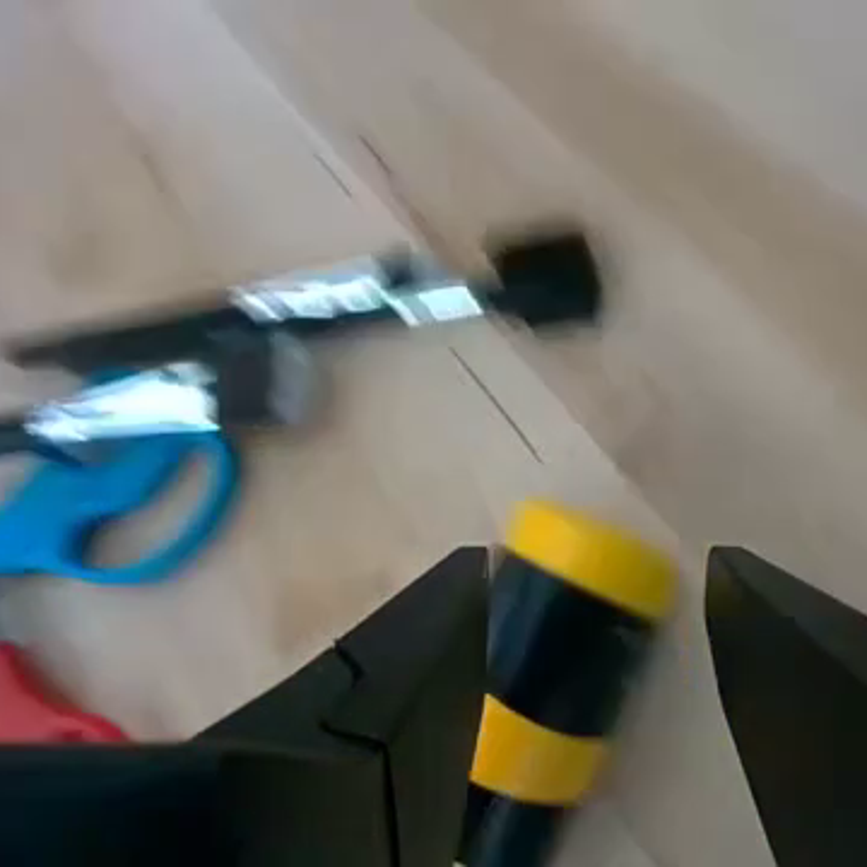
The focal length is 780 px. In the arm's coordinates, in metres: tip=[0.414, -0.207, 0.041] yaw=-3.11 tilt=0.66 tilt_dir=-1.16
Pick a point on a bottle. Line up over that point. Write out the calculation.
Bottle: at (562, 651)
Spot straight below the gripper: (637, 590)
Error right in the picture ≈ -0.012 m
Error up in the picture ≈ -0.011 m
Picture right, in the arm's axes = (cos(yaw), sin(yaw)) = (cos(-3.11), sin(-3.11)) = (-1.000, -0.032)
Picture up, in the arm's axes = (-sin(yaw), cos(yaw)) = (0.032, -1.000)
Move = error right × picture right + error up × picture up = -0.012 × (-1.000, -0.032) + (-0.011) × (0.032, -1.000) = (0.012, 0.011) m
Target = tip + move = (0.414, -0.207) + (0.012, 0.011) = (0.426, -0.196) m
Distance to move = √(0.012² + 0.011²) = 0.016 m
Already lined up (within 0.02 m)? 0.016 < 0.02, so yes
